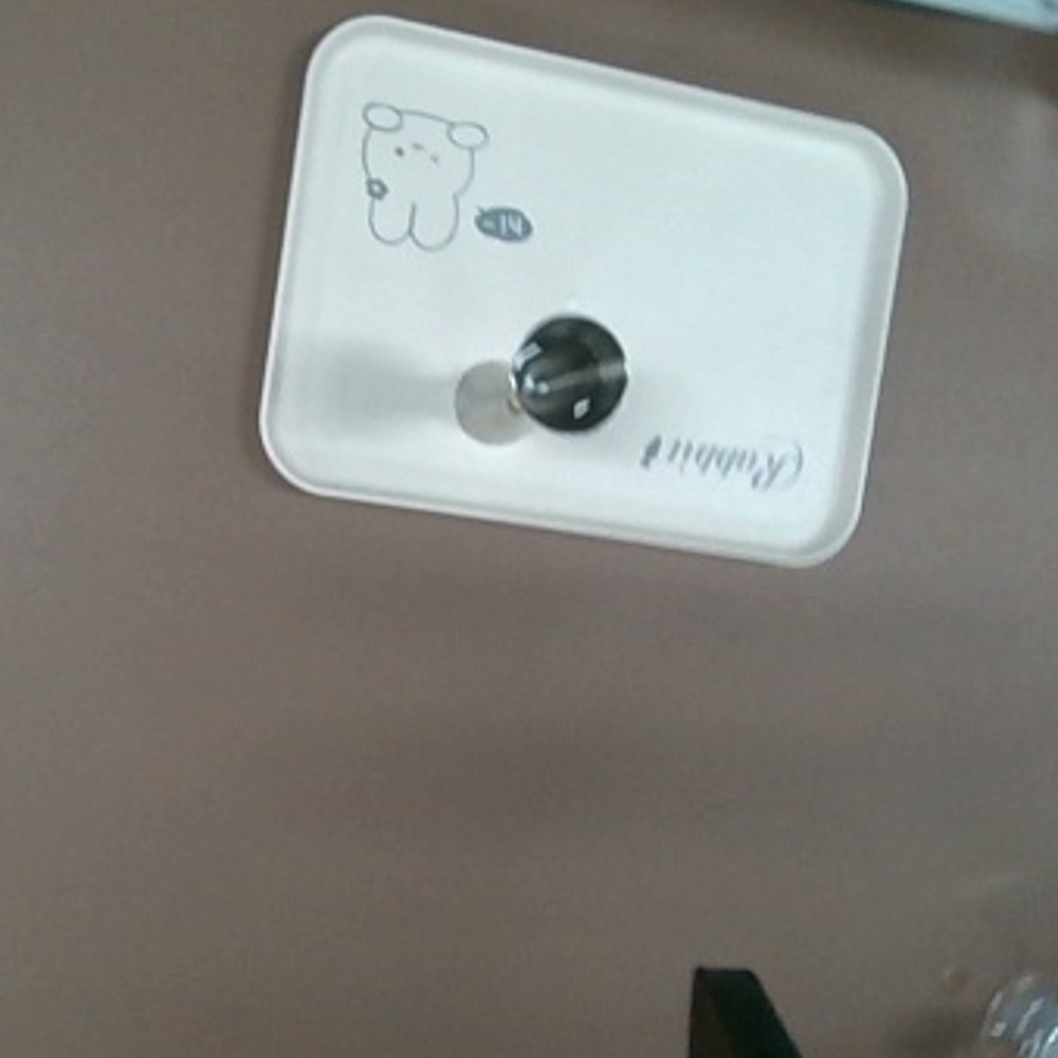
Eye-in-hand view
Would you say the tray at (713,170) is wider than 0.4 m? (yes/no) no
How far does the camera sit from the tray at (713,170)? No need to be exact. 59 cm
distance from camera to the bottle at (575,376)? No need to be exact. 46 cm
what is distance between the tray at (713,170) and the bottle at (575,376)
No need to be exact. 20 cm
